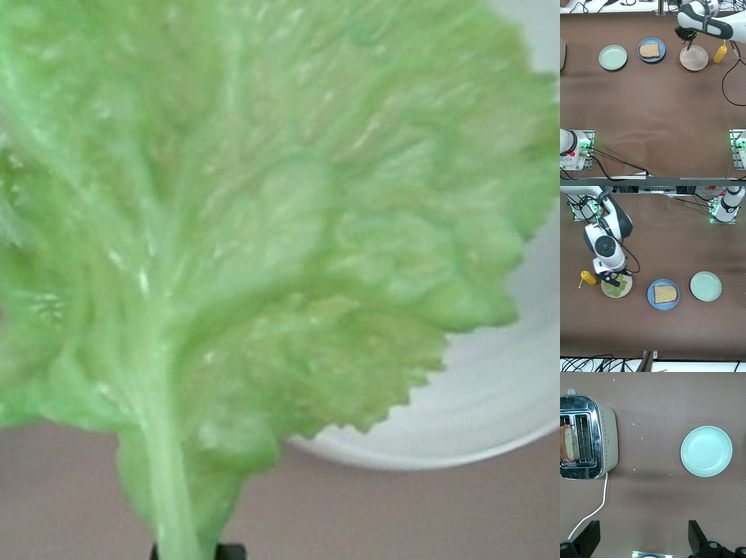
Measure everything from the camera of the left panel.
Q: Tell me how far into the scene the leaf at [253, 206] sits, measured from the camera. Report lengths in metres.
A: 0.137
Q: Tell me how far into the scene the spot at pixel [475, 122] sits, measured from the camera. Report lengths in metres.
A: 0.141
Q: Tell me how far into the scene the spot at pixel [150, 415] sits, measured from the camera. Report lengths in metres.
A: 0.139
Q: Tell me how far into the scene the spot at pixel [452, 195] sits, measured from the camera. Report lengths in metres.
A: 0.141
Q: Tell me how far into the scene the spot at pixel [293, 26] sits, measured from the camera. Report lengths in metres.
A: 0.136
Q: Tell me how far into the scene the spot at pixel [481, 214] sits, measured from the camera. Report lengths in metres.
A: 0.141
